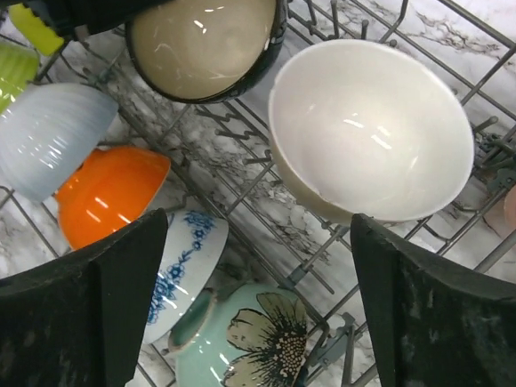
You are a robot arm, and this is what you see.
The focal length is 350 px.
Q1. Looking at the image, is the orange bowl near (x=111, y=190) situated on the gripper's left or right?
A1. left

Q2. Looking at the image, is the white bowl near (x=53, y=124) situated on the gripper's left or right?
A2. left

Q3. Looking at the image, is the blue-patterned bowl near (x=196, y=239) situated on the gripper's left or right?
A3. left

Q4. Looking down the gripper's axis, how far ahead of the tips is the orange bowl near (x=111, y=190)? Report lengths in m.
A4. roughly 0.09 m

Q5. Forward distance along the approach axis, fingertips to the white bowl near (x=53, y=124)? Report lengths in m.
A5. roughly 0.13 m

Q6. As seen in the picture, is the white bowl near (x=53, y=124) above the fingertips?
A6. yes

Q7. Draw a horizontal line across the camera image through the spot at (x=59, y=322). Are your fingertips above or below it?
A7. above

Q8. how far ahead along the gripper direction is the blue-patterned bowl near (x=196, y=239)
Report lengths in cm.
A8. roughly 5 cm

